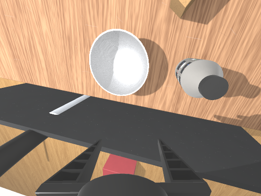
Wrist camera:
[request] State the gripper-frame displacement from the fingertips to the bowl at 119,62. Use mm. Digits only. Count right and up and forward as positive.
[reply] [-45, 72, 238]
[request] I want to touch the bottle at 197,74. How should I move, in my own frame in mm? Digits only. Count right and up and forward as positive.
[reply] [95, 61, 73]
